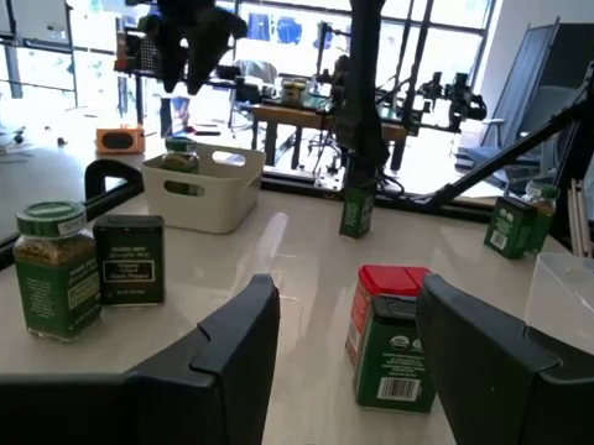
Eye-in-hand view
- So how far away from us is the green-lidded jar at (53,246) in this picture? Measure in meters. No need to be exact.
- 0.33 meters.
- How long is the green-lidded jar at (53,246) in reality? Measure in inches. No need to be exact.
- 5 inches.
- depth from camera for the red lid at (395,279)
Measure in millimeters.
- 324 millimeters.
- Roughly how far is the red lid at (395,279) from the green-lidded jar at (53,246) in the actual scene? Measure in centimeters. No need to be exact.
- 28 centimeters.
